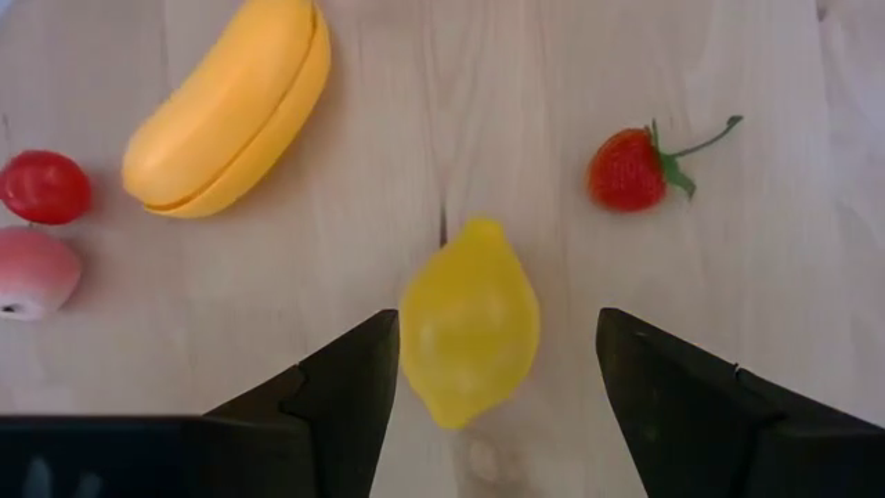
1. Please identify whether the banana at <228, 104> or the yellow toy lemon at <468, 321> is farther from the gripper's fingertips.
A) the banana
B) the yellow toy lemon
A
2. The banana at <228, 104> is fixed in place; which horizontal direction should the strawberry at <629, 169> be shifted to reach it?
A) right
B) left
B
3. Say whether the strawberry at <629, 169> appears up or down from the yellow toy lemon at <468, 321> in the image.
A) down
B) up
B
